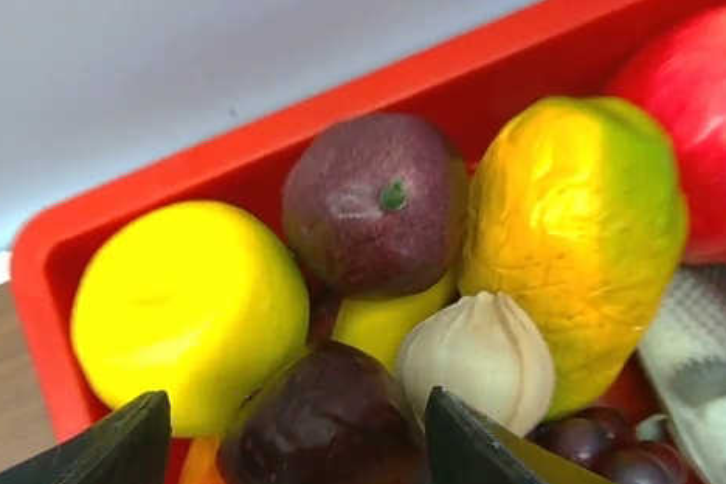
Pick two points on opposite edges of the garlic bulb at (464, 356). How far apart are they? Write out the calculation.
Real size ≈ 4.1 cm
Endpoints: (400, 347), (552, 370)
Size in the image = sqrt((552 - 400)^2 + (370 - 347)^2) = 154 px
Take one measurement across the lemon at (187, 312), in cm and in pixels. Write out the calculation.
Real size ≈ 7.2 cm
Endpoints: (101, 399), (270, 230)
Size in the image = sqrt((270 - 101)^2 + (399 - 230)^2) = 239 px
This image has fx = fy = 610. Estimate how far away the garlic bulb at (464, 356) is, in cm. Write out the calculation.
Distance from the camera = focal length * real size / size in the image = 610 * 4.1 / 154 = 16.2 cm
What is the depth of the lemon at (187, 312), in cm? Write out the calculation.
Distance from the camera = focal length * real size / size in the image = 610 * 7.2 / 239 = 18.4 cm
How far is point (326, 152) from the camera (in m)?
0.168
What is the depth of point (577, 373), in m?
0.185
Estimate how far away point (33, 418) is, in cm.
27.1
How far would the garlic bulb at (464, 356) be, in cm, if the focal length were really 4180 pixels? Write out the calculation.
Distance from the camera = focal length * real size / size in the image = 4180 * 4.1 / 154 = 111.3 cm
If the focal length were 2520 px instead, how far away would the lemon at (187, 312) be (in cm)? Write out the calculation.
Distance from the camera = focal length * real size / size in the image = 2520 * 7.2 / 239 = 75.9 cm
